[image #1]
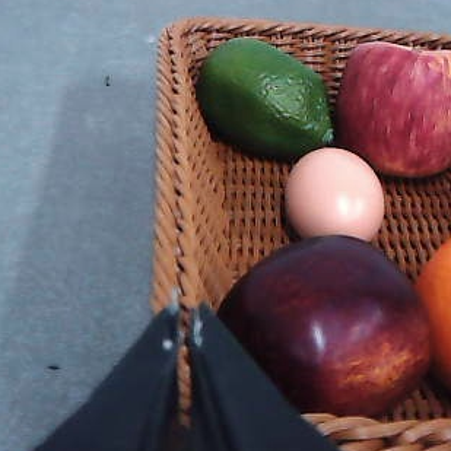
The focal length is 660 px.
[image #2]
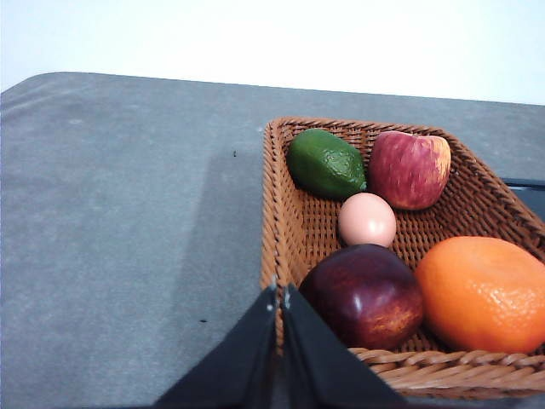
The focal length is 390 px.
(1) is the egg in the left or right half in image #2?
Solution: Right.
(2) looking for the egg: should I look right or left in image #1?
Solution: Right.
